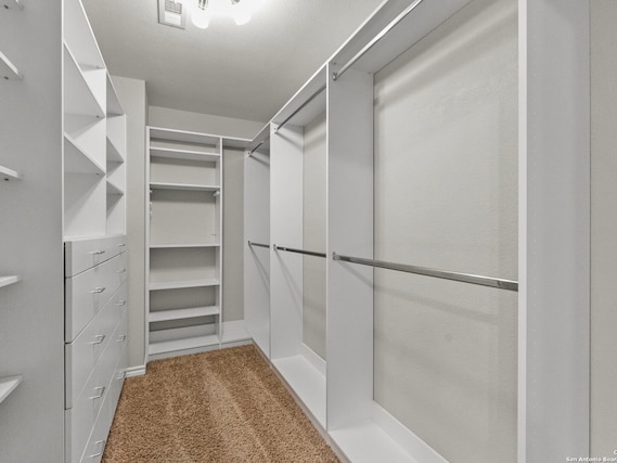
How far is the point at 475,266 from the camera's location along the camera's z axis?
1251 mm

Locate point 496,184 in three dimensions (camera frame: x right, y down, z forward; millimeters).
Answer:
(697, -173, 1166)

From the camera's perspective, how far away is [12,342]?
112cm

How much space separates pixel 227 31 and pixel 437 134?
4.97 feet

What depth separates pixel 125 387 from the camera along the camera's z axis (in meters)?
2.46

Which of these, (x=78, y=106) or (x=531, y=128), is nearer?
(x=531, y=128)

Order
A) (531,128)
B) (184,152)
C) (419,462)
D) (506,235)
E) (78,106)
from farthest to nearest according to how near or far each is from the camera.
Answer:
(184,152)
(78,106)
(419,462)
(506,235)
(531,128)

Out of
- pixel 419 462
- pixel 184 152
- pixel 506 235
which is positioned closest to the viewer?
pixel 506 235

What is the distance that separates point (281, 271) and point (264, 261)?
2.48 ft

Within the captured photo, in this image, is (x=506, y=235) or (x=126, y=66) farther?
(x=126, y=66)

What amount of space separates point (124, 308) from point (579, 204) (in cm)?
276

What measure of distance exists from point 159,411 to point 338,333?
137cm

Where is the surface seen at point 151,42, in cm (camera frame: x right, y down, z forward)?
(-106, -127, 215)

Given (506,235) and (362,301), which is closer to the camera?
(506,235)

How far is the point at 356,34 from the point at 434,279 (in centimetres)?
117

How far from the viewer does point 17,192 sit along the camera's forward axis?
3.73 feet

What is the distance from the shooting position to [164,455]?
1697 millimetres

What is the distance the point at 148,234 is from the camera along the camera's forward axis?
110 inches

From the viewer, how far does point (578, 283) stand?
847 mm

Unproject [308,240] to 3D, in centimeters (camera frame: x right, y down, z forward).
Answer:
(0, 7, 268)

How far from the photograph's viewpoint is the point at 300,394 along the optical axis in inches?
84.8

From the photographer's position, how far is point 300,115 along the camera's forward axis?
246cm

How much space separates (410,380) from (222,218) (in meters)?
2.44
